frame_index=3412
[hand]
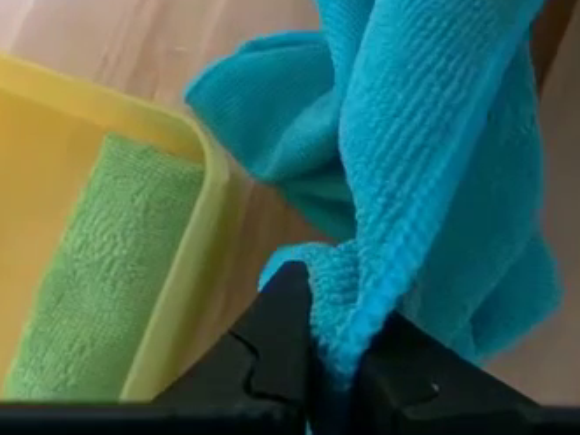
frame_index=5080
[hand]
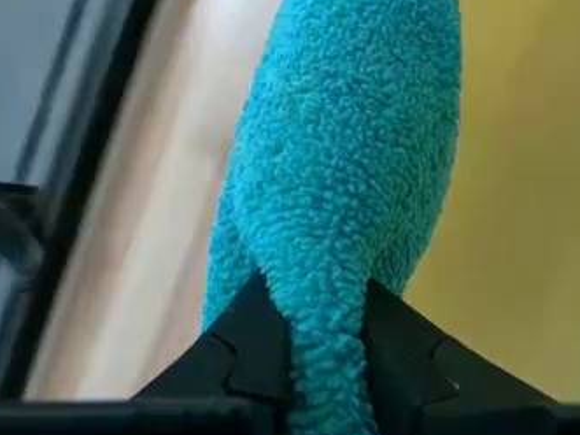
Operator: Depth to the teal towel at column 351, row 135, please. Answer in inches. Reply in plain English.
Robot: Close to 3.9 inches.
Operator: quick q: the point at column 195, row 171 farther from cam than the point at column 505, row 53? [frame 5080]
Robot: Yes.
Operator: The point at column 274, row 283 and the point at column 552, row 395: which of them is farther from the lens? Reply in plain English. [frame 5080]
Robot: The point at column 552, row 395, I'd say.
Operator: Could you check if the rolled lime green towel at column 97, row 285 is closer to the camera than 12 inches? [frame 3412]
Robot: Yes.
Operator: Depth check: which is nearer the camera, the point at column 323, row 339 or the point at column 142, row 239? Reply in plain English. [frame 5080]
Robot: It's the point at column 323, row 339.
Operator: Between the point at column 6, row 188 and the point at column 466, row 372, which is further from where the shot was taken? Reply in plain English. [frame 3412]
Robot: the point at column 6, row 188
